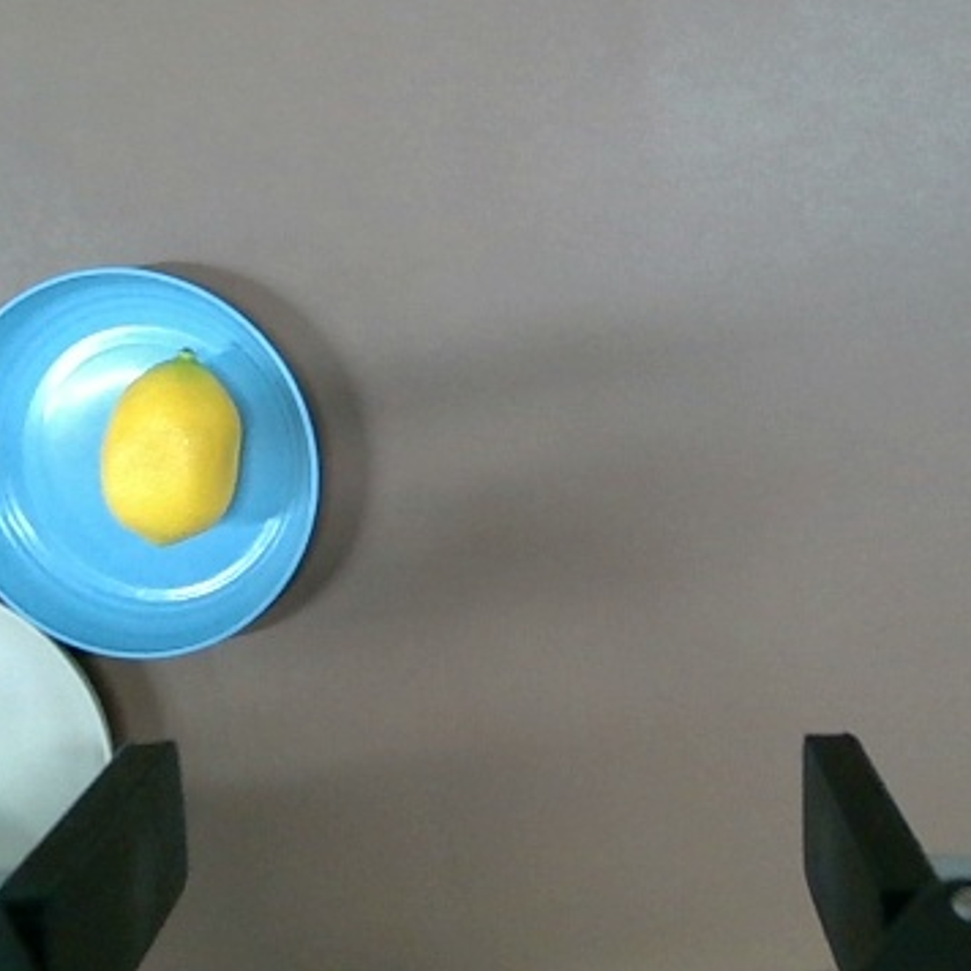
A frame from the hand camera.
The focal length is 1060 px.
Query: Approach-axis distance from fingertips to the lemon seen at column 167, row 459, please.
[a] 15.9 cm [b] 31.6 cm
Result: [b] 31.6 cm
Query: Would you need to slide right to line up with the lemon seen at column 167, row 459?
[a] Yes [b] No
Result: [b] No
